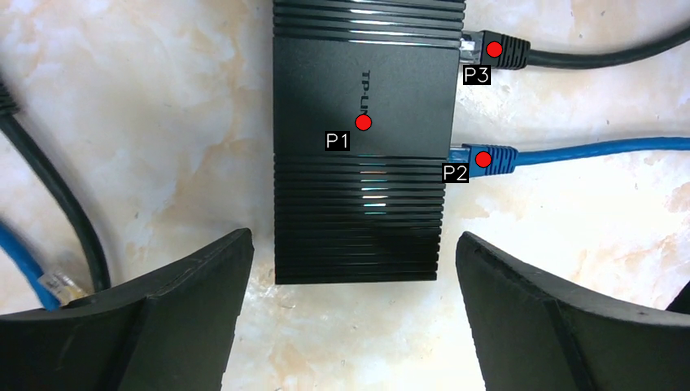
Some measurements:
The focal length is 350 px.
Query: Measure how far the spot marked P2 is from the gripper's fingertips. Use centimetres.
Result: about 6.4 cm
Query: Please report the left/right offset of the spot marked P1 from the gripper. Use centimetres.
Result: right 0.4 cm
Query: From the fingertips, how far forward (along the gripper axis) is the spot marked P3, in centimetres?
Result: about 4.8 cm
